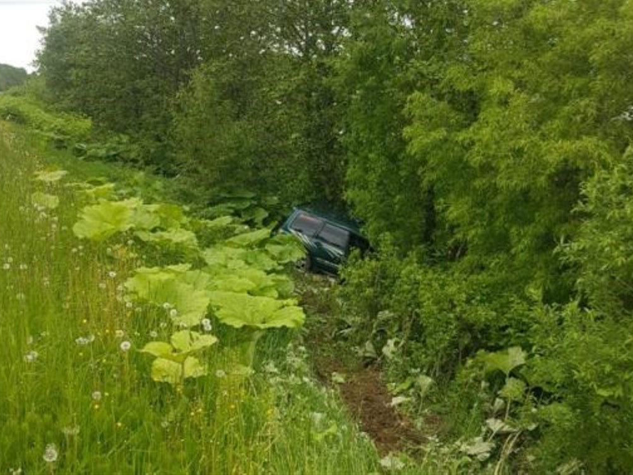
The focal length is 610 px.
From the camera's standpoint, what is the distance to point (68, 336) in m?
3.51

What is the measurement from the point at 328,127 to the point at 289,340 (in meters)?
8.93

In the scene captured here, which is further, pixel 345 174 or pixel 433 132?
pixel 345 174

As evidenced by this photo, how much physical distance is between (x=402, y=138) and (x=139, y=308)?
7.16m

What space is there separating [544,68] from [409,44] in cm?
377

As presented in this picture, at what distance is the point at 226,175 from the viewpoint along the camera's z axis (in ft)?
42.4

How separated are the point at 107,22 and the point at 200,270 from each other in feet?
53.2

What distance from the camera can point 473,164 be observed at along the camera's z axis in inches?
299

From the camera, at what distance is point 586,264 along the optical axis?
4.21 m

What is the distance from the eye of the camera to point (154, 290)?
173 inches

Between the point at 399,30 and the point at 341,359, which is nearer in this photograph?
the point at 341,359

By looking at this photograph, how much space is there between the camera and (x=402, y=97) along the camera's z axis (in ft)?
33.8

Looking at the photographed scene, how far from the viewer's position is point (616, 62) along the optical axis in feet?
20.6

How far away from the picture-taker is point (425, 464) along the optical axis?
12.8 feet

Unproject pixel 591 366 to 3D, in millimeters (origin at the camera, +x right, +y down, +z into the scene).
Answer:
(1690, 794, 3724)

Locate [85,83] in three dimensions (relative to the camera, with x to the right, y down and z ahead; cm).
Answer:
(-791, -527, 2108)

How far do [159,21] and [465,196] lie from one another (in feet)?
43.9

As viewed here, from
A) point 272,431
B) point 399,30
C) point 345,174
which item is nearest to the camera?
point 272,431

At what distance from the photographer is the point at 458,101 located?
359 inches

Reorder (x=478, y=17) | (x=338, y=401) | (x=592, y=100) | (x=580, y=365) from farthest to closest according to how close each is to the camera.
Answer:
(x=478, y=17)
(x=592, y=100)
(x=338, y=401)
(x=580, y=365)

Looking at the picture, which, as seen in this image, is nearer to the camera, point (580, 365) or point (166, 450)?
point (166, 450)

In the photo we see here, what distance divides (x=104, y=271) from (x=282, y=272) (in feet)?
12.6

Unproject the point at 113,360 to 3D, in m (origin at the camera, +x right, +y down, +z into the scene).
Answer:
(-1.10, 0.67, 3.35)
